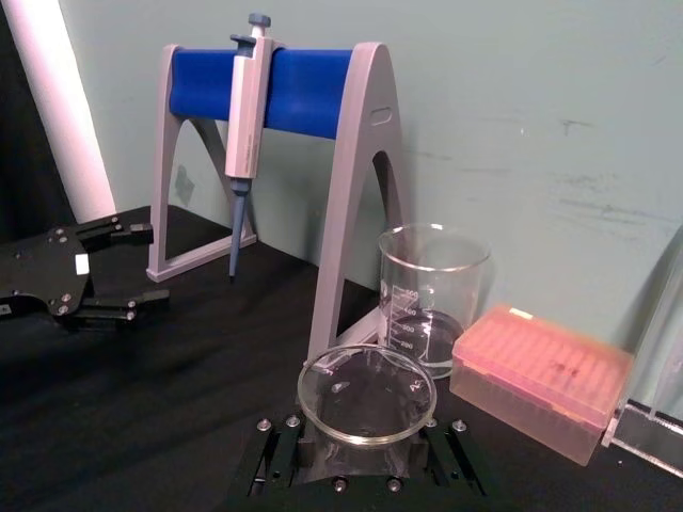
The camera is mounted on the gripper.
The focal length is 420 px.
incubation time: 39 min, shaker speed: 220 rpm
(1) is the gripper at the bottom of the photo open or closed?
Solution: closed around a glass beaker
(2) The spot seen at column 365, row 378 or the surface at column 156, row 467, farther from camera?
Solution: The surface at column 156, row 467.
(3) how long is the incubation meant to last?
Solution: the incubation is set for 39 minutes.
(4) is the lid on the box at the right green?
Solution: no, the lid on that box is pink.
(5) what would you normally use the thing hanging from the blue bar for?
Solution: it's a pipette, used for measuring and moving small amounts of liquid.
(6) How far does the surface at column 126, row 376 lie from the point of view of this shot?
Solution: Approx. 38.1 centimetres.
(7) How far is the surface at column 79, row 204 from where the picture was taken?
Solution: Approx. 96.5 centimetres.
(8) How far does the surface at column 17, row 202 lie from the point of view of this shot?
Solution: Approx. 85.2 centimetres.
